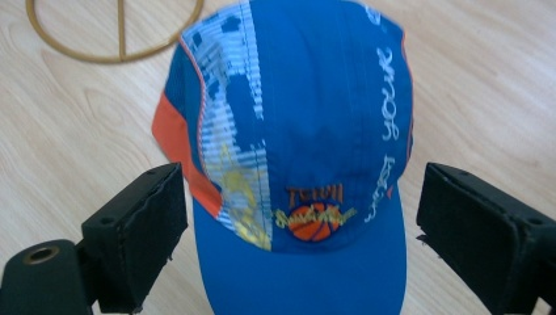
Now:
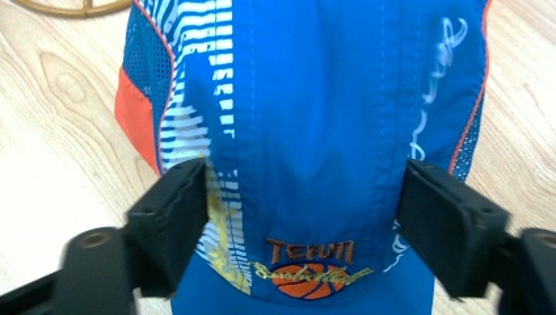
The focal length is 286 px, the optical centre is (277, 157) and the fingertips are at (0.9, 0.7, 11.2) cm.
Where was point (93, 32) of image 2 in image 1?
[128, 73]
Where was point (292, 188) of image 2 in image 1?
[302, 147]
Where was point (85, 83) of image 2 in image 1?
[122, 110]
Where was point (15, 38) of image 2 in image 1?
[64, 80]
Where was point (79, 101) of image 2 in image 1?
[117, 124]
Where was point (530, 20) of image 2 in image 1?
[444, 53]
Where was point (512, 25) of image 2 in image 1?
[433, 56]
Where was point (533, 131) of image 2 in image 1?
[458, 126]
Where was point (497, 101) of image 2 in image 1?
[431, 108]
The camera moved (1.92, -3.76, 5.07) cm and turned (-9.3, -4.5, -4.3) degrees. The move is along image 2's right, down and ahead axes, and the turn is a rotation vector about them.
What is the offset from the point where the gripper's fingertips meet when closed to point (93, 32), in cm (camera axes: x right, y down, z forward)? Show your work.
In image 1: (128, 73)
Lens distortion: small
Corrected for the turn = (128, 73) rotated by (9.3, 4.5, 4.3) degrees = (155, 13)
Shift in x = 155 − 93 = 62 px
Pixels from centre = 155 − 277 = -122 px
Depth = (focal length × move right − pixels from centre × move ahead) / shift = (286 × 1.92 − (-122) × 5.07) / 62 = (549.12 − (-618.54)) / 62 = 1167.66 / 62 = 18.8 cm
Right of the camera ≈ -12.2 cm
Down from the camera ≈ -8.4 cm
From the fingertips = (right, down, depth) − fingertips = (-12.2, -8.4, 18.8) − (0.9, 0.7, 11.2) = (-13.1, -9.1, 7.6) cm
Between the fingers? no
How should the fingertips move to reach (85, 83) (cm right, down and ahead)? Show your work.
In image 1: (122, 110)
Lens distortion: small
Corrected for the turn = (122, 110) rotated by (9.3, 4.5, 4.3) degrees = (150, 52)
Shift in x = 150 − 85 = 65 px
Pixels from centre = 150 − 277 = -127 px
Depth = (focal length × move right − pixels from centre × move ahead) / shift = (286 × 1.92 − (-127) × 5.07) / 65 = (549.12 − (-643.89)) / 65 = 1193.01 / 65 = 18.4 cm
Right of the camera = (x − centre x) × depth / focal length = (85 − 277) × 18.4 / 286 = -12.4 cm
Down from the camera = (y − centre y) × depth / focal length = (83 − 157) × 18.4 / 286 = -4.8 cm
From the fingertips = (right, down, depth) − fingertips = (-12.4, -4.8, 18.4) − (0.9, 0.7, 11.2) = (-13.3, -5.5, 7.2) cm
Between the fingers? no
